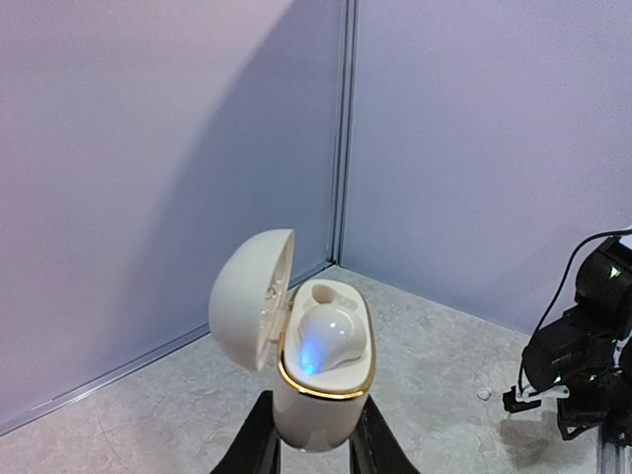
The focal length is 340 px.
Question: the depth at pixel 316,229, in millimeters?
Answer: 883mm

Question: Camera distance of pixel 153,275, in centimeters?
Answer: 52.3cm

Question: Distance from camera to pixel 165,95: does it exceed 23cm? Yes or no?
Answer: yes

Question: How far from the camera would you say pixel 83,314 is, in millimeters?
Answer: 429mm

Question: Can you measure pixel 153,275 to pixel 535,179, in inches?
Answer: 29.9in

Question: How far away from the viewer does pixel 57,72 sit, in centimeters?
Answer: 31.5cm

